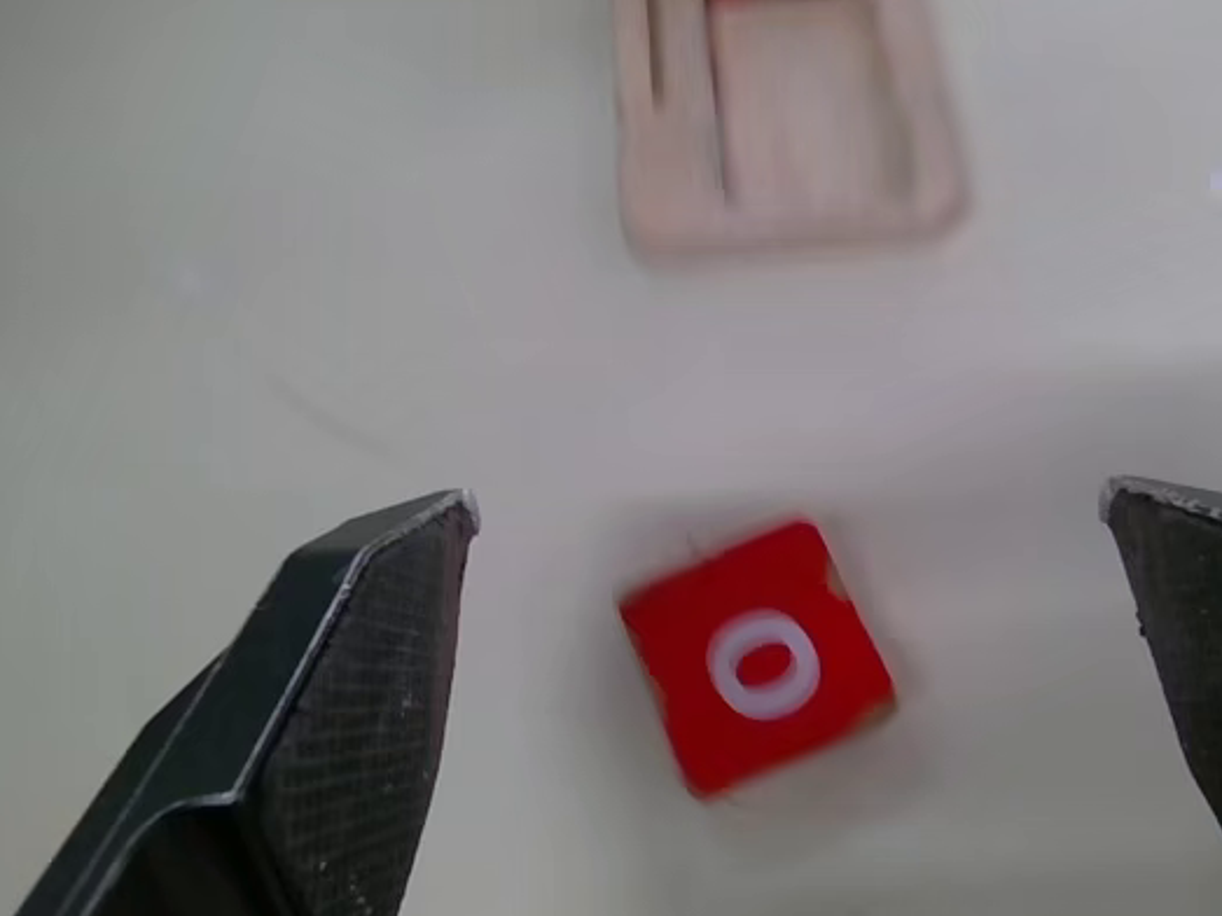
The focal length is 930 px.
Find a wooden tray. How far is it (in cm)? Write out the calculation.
Position in the image: (788, 122)
Endpoints: (621, 72), (938, 61)
Size in the image = √((938 - 621)² + (72 - 61)²) = 317 px
True size ≈ 6.0 cm
Distance = focal length · true size / size in the image = 930 · 6.0 / 317 = 17.6 cm
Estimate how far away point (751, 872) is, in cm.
11.6
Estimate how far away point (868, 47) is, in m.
0.175
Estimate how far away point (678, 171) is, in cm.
16.6
